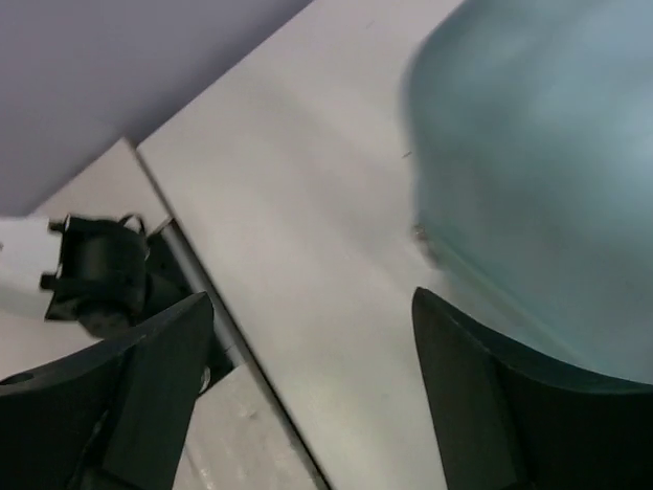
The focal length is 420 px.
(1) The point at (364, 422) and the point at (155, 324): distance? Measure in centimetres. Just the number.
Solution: 24.5
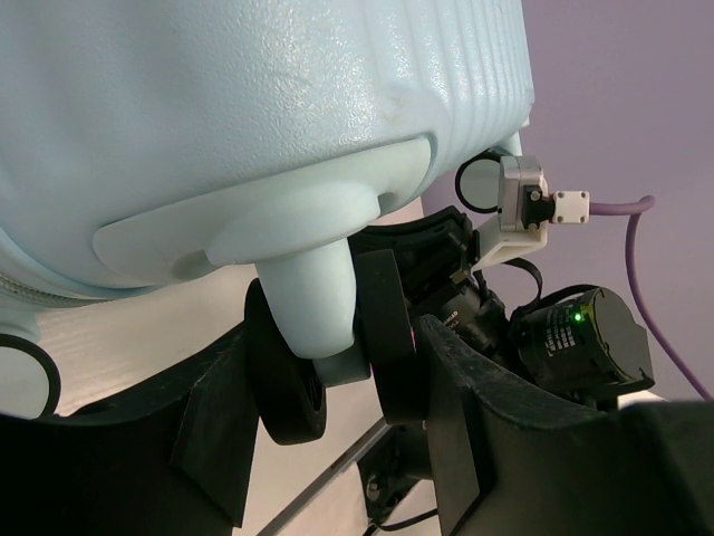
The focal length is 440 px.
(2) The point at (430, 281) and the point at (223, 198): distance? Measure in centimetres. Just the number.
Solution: 20.9
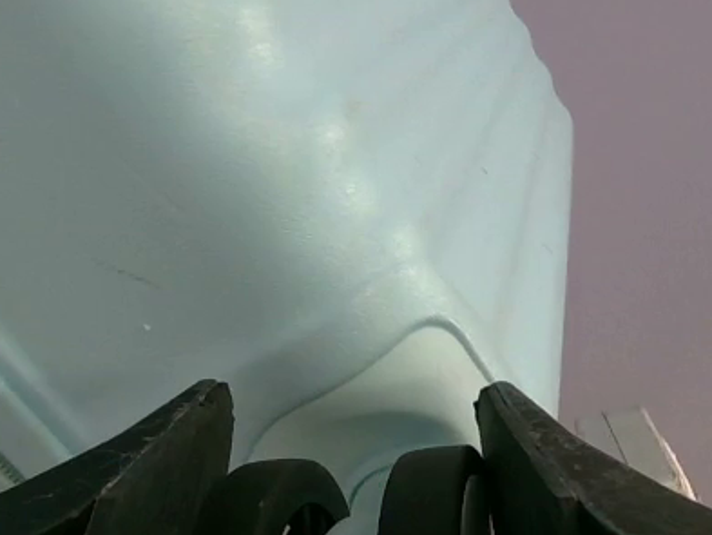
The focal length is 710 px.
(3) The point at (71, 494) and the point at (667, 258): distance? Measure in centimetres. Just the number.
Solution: 73.3
